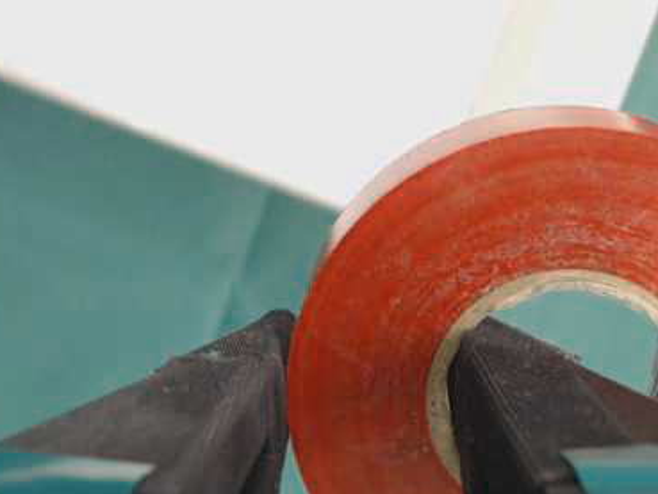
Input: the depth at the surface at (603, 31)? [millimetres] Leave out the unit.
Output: 348
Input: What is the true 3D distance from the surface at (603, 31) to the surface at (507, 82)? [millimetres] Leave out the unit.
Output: 43
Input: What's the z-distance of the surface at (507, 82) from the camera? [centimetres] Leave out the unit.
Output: 38.3
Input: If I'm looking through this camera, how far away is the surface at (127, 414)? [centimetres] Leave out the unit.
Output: 11.7
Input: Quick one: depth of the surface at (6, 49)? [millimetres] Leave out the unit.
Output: 346
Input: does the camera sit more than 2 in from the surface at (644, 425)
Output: yes
